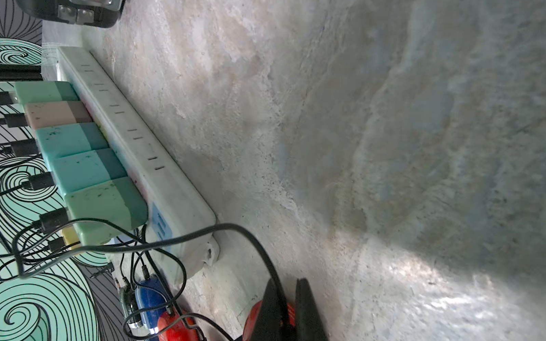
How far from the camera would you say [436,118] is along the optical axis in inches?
3.05

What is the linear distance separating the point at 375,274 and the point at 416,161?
55 mm

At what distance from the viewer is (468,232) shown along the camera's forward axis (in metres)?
0.080

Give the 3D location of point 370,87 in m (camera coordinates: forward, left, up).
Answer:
(0.089, -0.040, 0.031)

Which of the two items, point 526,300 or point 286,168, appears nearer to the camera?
point 526,300

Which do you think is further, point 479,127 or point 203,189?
point 203,189

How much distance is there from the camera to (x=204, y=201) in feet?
0.648

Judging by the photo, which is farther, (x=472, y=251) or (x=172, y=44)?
(x=172, y=44)

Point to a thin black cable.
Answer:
[232, 225]

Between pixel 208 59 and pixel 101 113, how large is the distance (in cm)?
14.8

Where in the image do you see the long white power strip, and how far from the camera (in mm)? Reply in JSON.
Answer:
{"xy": [163, 186], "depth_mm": 196}

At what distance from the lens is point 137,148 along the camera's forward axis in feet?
0.702

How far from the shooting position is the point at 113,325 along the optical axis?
2.247ft

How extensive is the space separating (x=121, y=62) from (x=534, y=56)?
30.7 centimetres

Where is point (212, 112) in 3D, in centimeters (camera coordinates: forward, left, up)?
(16.2, 4.2, 3.8)

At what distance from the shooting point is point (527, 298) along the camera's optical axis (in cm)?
7.4

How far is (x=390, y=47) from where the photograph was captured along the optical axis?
0.266 ft

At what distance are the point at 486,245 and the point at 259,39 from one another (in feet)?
0.421

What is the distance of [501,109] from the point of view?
6.6 cm
